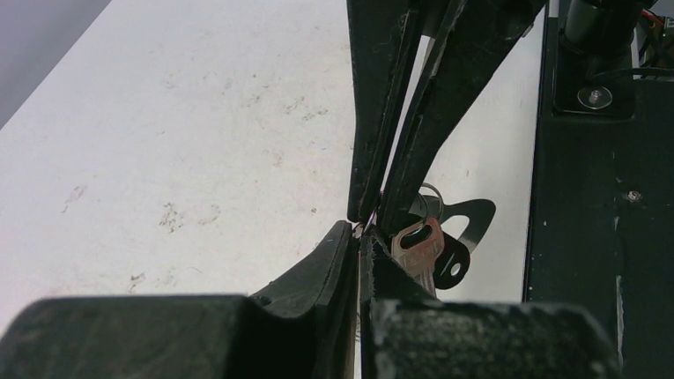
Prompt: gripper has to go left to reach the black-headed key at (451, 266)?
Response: no

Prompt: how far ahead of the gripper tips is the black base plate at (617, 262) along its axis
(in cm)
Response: 6.2

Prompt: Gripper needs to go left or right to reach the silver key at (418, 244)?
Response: right

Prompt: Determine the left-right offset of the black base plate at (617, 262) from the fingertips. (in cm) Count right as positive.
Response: +19.6

